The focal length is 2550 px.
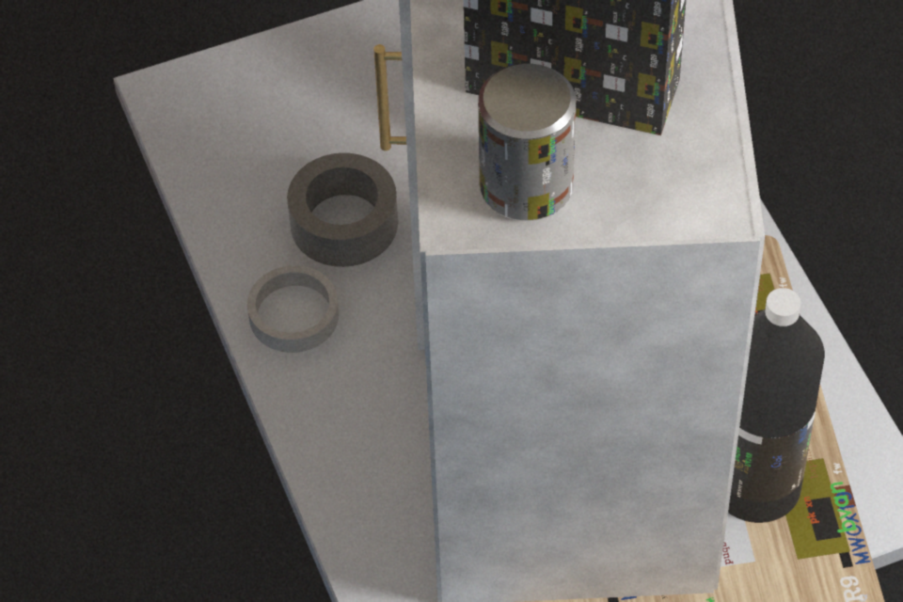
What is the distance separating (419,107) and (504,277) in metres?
0.16

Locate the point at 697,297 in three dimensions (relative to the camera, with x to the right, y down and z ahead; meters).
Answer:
(0.197, -0.003, 2.039)

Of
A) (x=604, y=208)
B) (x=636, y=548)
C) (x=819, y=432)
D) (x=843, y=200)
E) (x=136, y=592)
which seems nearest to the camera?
(x=604, y=208)

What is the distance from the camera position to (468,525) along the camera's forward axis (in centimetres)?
231.9

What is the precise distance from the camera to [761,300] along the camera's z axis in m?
2.64

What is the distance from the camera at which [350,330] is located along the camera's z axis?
8.617 ft

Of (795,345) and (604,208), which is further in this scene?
(795,345)

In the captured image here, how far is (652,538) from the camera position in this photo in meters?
2.35

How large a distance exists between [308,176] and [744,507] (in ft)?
1.92

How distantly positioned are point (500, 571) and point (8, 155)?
1474 mm

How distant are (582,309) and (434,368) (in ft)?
0.47

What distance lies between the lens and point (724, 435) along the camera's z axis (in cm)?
221.0

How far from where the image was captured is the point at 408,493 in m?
2.51

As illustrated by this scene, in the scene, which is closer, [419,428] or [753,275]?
[753,275]

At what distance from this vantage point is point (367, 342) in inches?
103.05

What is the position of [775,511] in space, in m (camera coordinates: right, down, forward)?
(0.314, 0.204, 2.471)

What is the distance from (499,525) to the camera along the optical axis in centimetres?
232.1
